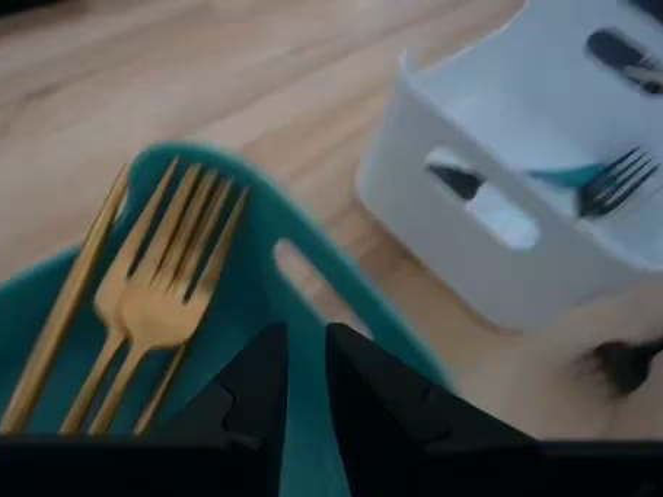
[request] Would cropping away the right half of the photo leave the teal-handled fork near (595, 184) in it?
[reply] no
[request] To move the teal-handled fork near (595, 184) away from the middle of the image, do I slide it right or left?
[reply] right
